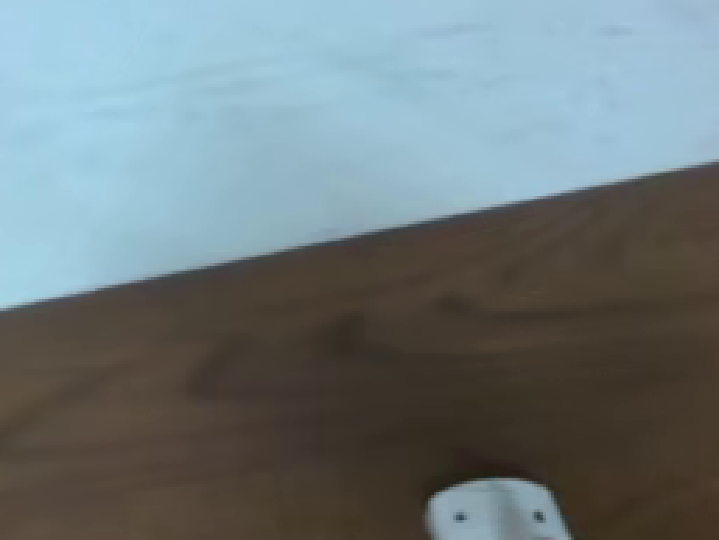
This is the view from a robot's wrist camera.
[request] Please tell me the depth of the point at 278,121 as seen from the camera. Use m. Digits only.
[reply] 0.534
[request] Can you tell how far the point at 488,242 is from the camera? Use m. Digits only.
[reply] 0.629
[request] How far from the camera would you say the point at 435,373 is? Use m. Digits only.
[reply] 0.561
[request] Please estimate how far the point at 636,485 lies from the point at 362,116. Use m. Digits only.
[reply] 0.262
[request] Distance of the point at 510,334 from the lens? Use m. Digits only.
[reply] 0.579
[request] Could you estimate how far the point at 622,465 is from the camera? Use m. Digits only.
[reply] 0.520
